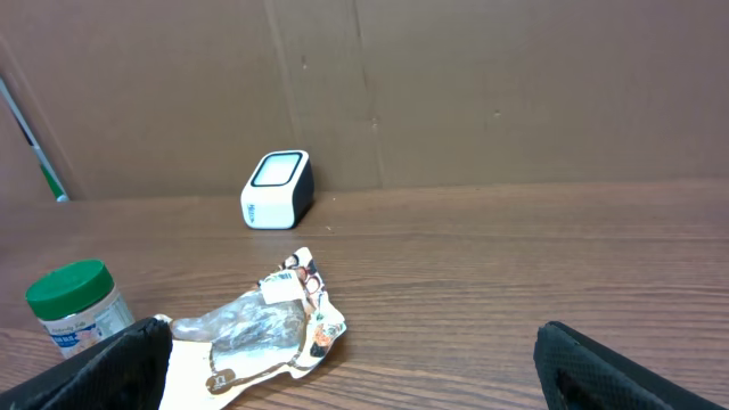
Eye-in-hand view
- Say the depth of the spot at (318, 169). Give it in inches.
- 26.7 inches.
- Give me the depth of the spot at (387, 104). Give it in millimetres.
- It's 589 millimetres away.
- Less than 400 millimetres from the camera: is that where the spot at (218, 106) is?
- No.
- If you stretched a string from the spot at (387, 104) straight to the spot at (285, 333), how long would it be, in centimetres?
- Looks like 39.2 centimetres.
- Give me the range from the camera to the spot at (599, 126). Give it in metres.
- The spot at (599, 126) sits about 0.520 metres away.
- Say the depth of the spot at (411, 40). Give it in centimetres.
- Close to 53.9 centimetres.
